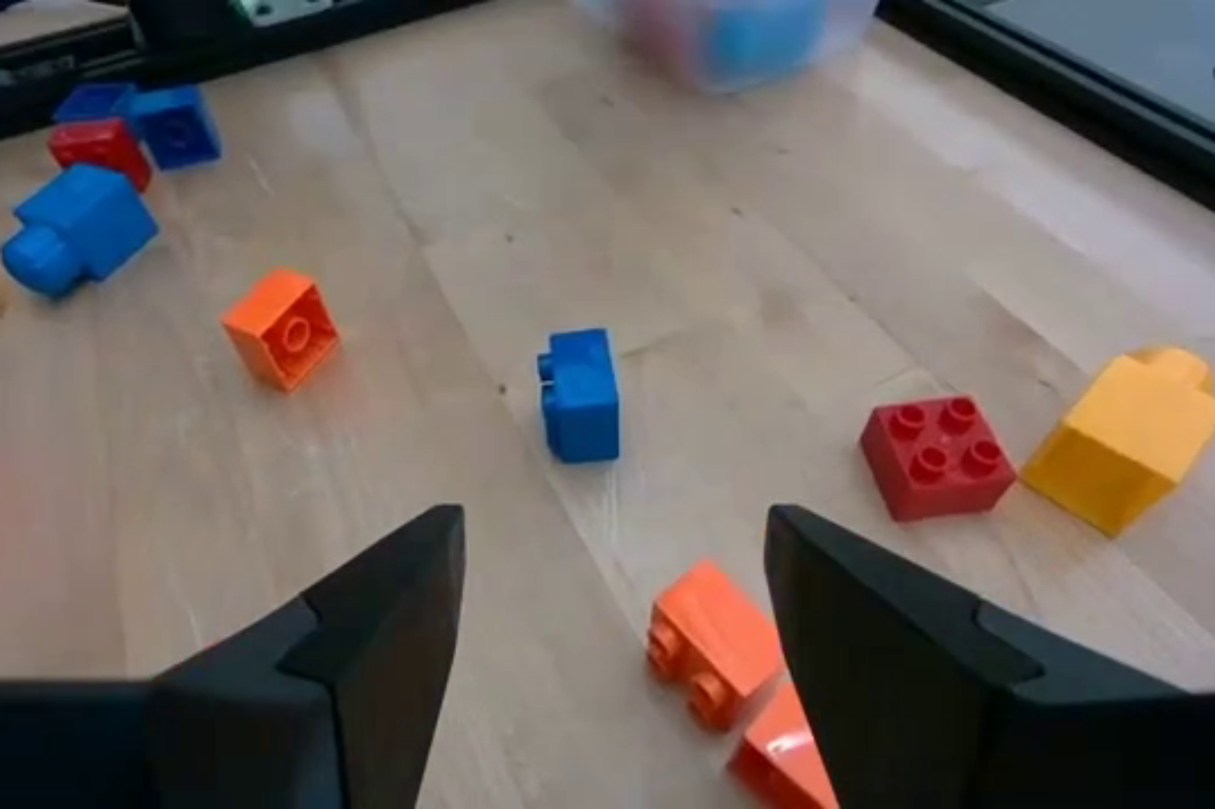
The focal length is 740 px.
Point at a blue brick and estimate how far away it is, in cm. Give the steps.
Pixel: (574, 365)
Edge pixels: (571, 331), (586, 462)
Apparent size = √((586 − 571)² + (462 − 331)²) = 132 px
Physical size ≈ 4.4 cm
Distance = focal length × physical size / apparent size = 740 × 4.4 / 132 = 24.7 cm
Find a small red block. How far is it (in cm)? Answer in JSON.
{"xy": [91, 141], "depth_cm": 34.4}
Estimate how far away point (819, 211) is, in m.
0.321
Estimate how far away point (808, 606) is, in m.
0.091
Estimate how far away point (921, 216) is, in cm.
31.4
